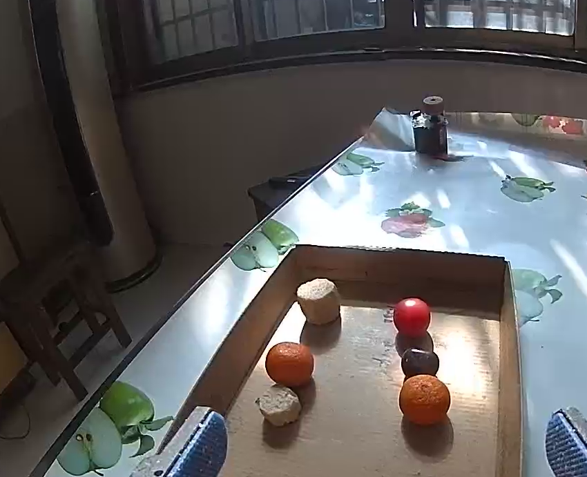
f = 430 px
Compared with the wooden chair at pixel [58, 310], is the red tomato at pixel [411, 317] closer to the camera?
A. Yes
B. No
A.
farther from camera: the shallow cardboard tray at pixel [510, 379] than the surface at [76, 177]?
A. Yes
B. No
B.
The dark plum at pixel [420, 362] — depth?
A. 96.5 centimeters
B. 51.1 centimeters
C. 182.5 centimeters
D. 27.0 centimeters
D.
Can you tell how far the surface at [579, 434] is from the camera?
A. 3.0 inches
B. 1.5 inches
A.
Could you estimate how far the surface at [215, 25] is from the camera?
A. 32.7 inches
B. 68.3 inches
B.
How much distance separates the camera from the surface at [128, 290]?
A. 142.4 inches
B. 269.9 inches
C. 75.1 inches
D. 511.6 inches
C.
